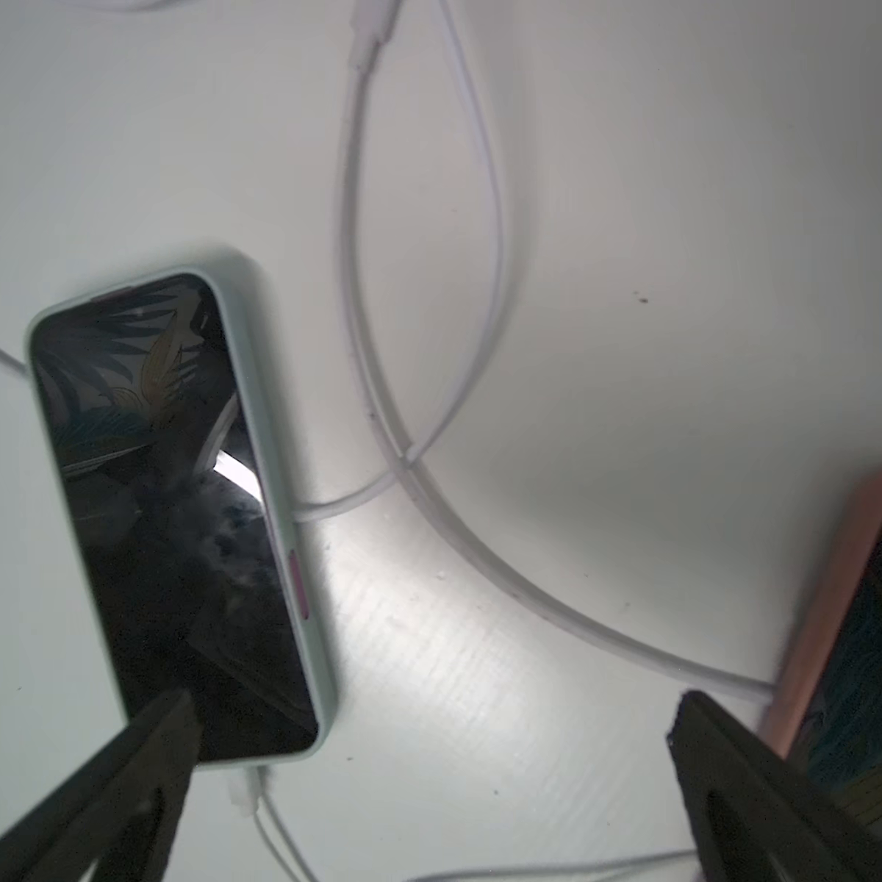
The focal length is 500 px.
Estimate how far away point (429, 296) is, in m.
0.152
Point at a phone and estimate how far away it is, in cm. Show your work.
Position in the image: (145, 378)
Opposite edges: (122, 285), (243, 761)
Apparent size = √((243 - 122)² + (761 - 285)²) = 491 px
Physical size ≈ 14.8 cm
Depth = focal length · physical size / apparent size = 500 · 14.8 / 491 = 15.1 cm
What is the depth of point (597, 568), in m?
0.150
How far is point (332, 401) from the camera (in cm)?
16.0
